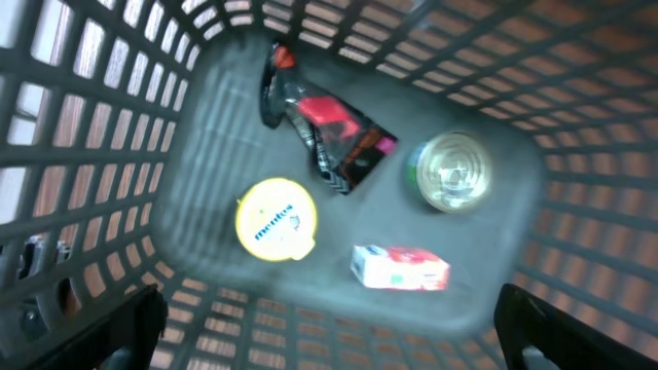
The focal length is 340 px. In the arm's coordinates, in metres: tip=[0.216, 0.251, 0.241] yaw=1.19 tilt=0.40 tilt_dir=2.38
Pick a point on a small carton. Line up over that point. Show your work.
Small carton: at (401, 267)
Going straight down, the gripper lands at: (296, 219)
Gap right in the image: about 0.091 m
Gap up in the image: about -0.051 m
Image right, in the arm's axes = (cos(yaw), sin(yaw)) = (cos(1.19), sin(1.19)) = (0.372, 0.928)
Image up, in the arm's axes = (-sin(yaw), cos(yaw)) = (-0.928, 0.372)
Move = gap right * image right + gap up * image up = 0.091 * (0.372, 0.928) + (-0.051) * (-0.928, 0.372) = (0.081, 0.065) m
New position = tip + move = (0.216, 0.251) + (0.081, 0.065) = (0.297, 0.316) m
Distance to move = sqrt(0.081^2 + 0.065^2) = 0.104 m
Lined up before the move (within 0.02 m)? 0.104 >= 0.02, so no
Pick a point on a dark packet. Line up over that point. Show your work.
Dark packet: at (329, 128)
Going straight down, the gripper lands at: (296, 219)
Gap right in the image: about 0.032 m
Gap up in the image: about 0.067 m
Image right, in the arm's axes = (cos(yaw), sin(yaw)) = (cos(1.19), sin(1.19)) = (0.372, 0.928)
Image up, in the arm's axes = (-sin(yaw), cos(yaw)) = (-0.928, 0.372)
Move = gap right * image right + gap up * image up = 0.032 * (0.372, 0.928) + 0.067 * (-0.928, 0.372) = (-0.050, 0.055) m
New position = tip + move = (0.216, 0.251) + (-0.050, 0.055) = (0.166, 0.306) m
Distance to move = sqrt((-0.050)^2 + 0.055^2) = 0.074 m
Lined up before the move (within 0.02 m)? 0.074 >= 0.02, so no
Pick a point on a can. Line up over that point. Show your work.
Can: at (452, 172)
Going straight down, the gripper lands at: (296, 219)
Gap right in the image: about 0.146 m
Gap up in the image: about 0.030 m
Image right, in the arm's axes = (cos(yaw), sin(yaw)) = (cos(1.19), sin(1.19)) = (0.372, 0.928)
Image up, in the arm's axes = (-sin(yaw), cos(yaw)) = (-0.928, 0.372)
Move = gap right * image right + gap up * image up = 0.146 * (0.372, 0.928) + 0.030 * (-0.928, 0.372) = (0.026, 0.147) m
New position = tip + move = (0.216, 0.251) + (0.026, 0.147) = (0.242, 0.398) m
Distance to move = sqrt(0.026^2 + 0.147^2) = 0.149 m
Lined up before the move (within 0.02 m)? 0.149 >= 0.02, so no
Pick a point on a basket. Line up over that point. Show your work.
Basket: at (576, 93)
Going straight down, the gripper lands at: (296, 219)
Gap right in the image: about 0.199 m
Gap up in the image: about 0.090 m
Image right, in the arm's axes = (cos(yaw), sin(yaw)) = (cos(1.19), sin(1.19)) = (0.372, 0.928)
Image up, in the arm's axes = (-sin(yaw), cos(yaw)) = (-0.928, 0.372)
Move = gap right * image right + gap up * image up = 0.199 * (0.372, 0.928) + 0.090 * (-0.928, 0.372) = (-0.009, 0.218) m
New position = tip + move = (0.216, 0.251) + (-0.009, 0.218) = (0.207, 0.469) m
Distance to move = sqrt((-0.009)^2 + 0.218^2) = 0.218 m
Lined up before the move (within 0.02 m)? 0.218 >= 0.02, so no
